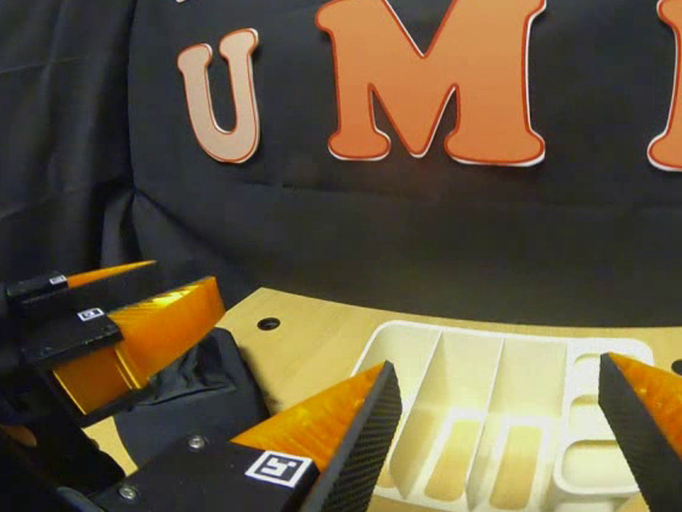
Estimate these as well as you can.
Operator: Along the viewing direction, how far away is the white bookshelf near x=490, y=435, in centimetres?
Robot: around 45.6 centimetres
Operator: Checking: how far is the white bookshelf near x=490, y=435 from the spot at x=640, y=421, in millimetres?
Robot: around 436 millimetres
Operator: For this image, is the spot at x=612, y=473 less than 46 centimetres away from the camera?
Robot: yes
